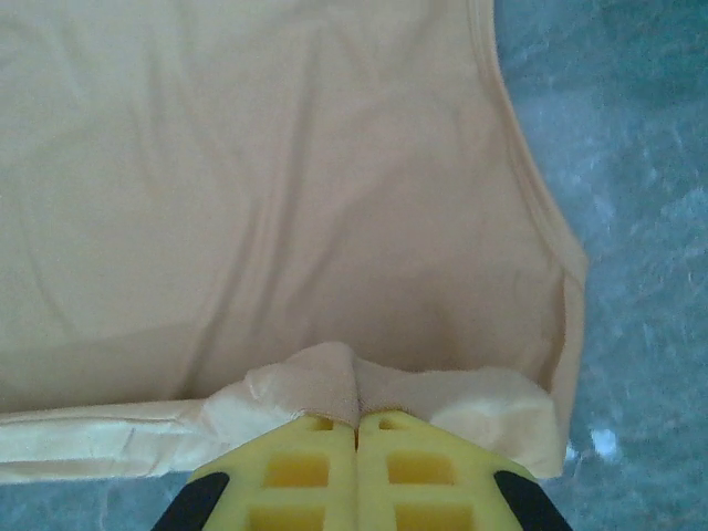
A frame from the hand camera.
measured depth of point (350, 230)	9.5 inches.
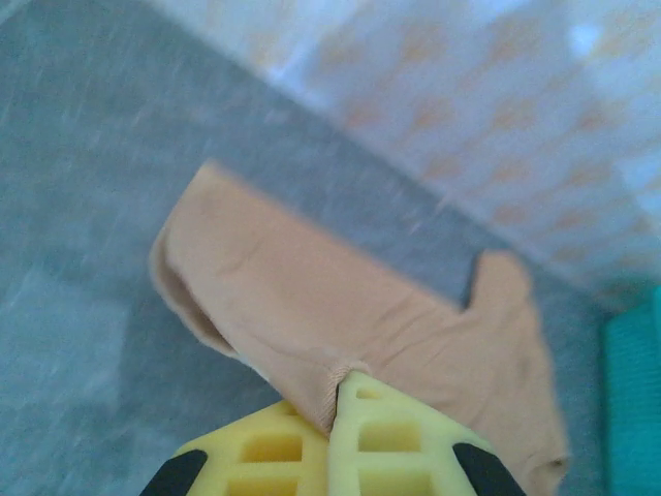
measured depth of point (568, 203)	22.7 inches.
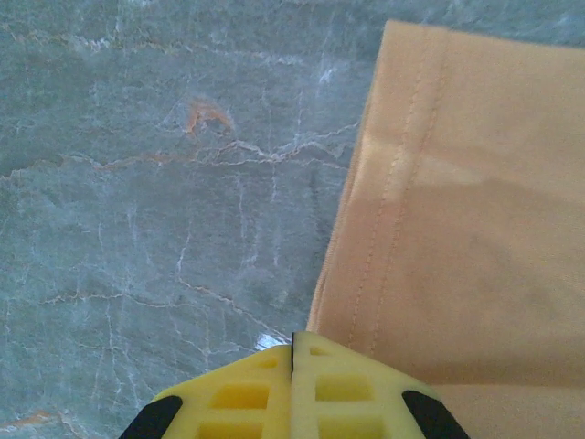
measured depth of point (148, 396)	5.9 inches.
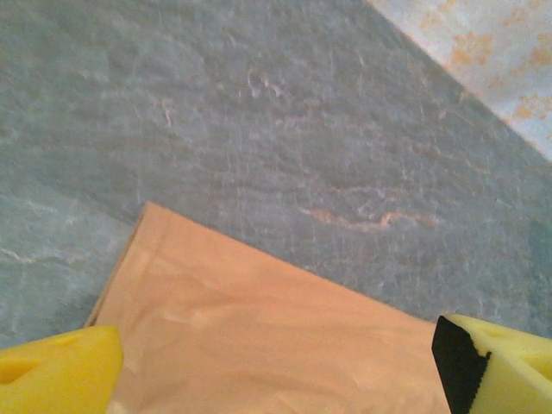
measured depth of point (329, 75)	14.0 inches.
